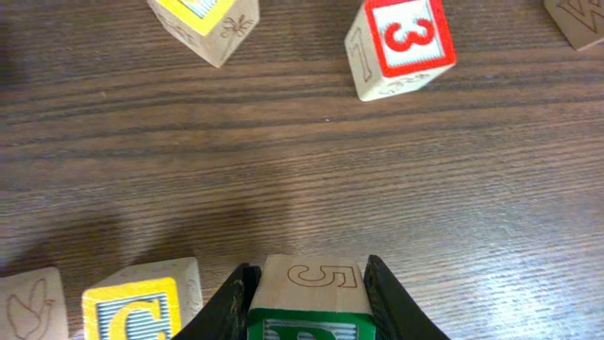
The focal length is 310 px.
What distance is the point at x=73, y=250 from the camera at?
around 125 mm
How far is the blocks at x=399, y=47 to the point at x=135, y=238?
around 129 mm
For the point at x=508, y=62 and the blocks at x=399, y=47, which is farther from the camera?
the point at x=508, y=62
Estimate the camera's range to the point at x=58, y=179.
around 126 mm
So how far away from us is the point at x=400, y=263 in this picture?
around 137 mm
